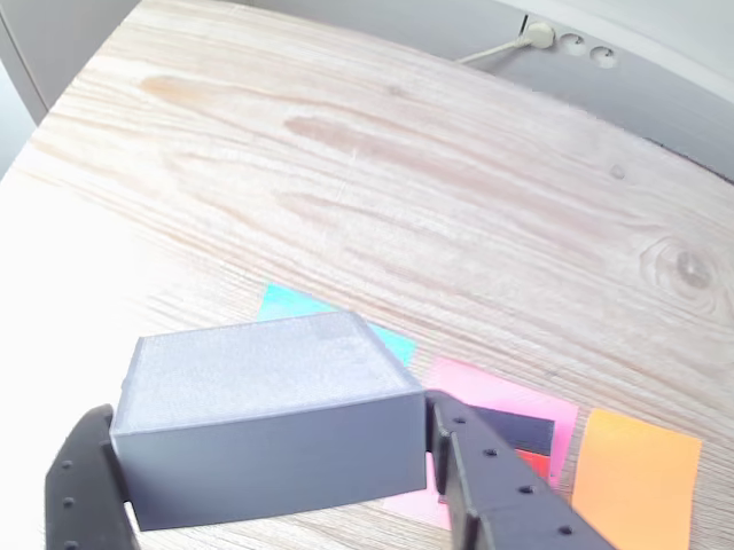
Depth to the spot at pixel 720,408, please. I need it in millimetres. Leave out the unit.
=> 277
